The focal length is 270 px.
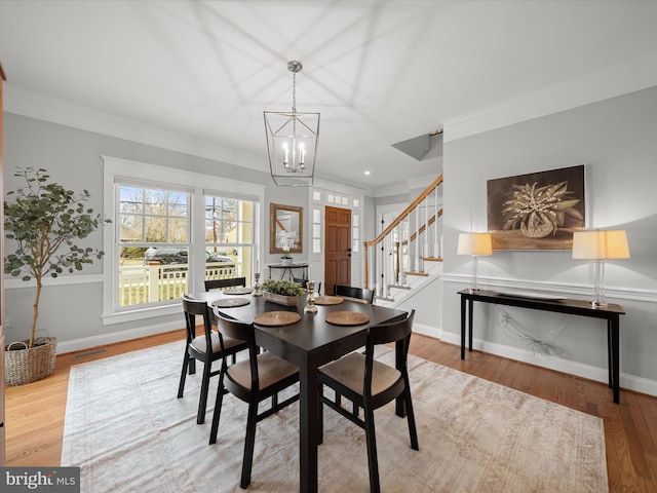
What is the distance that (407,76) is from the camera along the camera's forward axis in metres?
2.48

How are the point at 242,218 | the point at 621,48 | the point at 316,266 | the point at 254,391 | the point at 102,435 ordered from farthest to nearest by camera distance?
the point at 316,266 > the point at 242,218 > the point at 621,48 > the point at 102,435 > the point at 254,391

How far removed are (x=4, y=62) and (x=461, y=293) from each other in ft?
15.6

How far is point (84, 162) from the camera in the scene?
3111 millimetres

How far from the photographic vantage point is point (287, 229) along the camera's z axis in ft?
17.2

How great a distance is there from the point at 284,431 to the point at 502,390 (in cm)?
185

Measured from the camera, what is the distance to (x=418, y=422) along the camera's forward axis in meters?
1.89

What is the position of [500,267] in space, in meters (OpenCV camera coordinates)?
(1.95, 0.24, 3.06)

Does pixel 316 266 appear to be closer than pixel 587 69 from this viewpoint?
No

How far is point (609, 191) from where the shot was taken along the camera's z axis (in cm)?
245

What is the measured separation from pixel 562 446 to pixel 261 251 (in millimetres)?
4204

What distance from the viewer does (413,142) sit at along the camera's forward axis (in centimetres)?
450

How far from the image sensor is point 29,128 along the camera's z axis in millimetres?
2805

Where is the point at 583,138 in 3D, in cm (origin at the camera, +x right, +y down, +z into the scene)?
(241, -102, 256)

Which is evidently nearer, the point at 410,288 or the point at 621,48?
the point at 621,48

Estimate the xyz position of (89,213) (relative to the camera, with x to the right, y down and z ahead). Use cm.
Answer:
(-260, -36, 296)

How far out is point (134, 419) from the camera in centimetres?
192

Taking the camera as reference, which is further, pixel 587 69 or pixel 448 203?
pixel 448 203

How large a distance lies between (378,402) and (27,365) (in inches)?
122

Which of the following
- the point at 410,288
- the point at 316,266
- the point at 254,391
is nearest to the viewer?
the point at 254,391

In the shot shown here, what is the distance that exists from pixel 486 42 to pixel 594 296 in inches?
95.5

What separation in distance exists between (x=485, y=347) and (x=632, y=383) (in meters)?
1.14

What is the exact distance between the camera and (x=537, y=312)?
2812 millimetres
